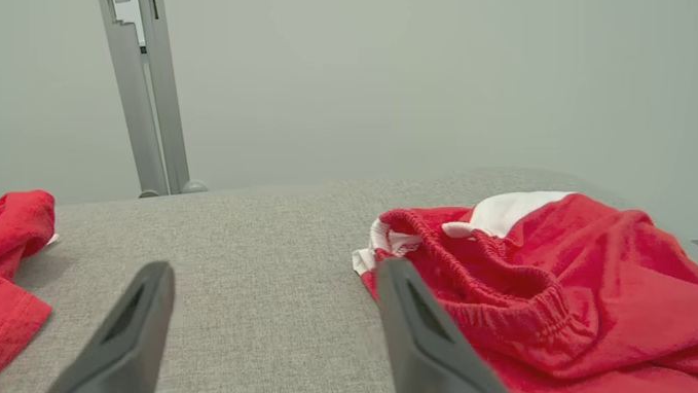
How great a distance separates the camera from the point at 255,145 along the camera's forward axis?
726 millimetres

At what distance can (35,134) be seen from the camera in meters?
0.637

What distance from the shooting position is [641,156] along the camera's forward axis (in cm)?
85.7

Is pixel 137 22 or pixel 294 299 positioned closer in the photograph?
pixel 294 299

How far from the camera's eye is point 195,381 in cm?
23.1

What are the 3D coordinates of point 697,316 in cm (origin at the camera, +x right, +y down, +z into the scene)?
(15.2, 5.3, 24.5)

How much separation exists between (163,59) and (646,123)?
0.701 meters

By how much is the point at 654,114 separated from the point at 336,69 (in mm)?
477

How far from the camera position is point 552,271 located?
281 millimetres

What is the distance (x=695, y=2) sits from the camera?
0.761 meters

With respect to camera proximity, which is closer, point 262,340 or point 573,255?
point 262,340

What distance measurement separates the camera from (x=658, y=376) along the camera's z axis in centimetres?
23.0

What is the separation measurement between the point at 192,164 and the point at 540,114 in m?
0.505

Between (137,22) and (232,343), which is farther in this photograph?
(137,22)

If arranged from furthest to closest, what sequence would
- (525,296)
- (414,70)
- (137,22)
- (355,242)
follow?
(414,70), (137,22), (355,242), (525,296)

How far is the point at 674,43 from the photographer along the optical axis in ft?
2.569

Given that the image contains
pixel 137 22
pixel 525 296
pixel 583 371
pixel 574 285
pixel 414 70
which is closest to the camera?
pixel 583 371

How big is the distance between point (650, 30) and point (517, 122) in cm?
20.1

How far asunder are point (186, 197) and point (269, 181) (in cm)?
32.5

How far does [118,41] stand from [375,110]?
1.172ft

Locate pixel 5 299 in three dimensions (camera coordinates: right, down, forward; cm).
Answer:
(-18.5, 5.5, 24.3)

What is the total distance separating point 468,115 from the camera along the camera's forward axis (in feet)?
2.530

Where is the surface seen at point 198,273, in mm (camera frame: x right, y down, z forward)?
(-95, 49, 309)
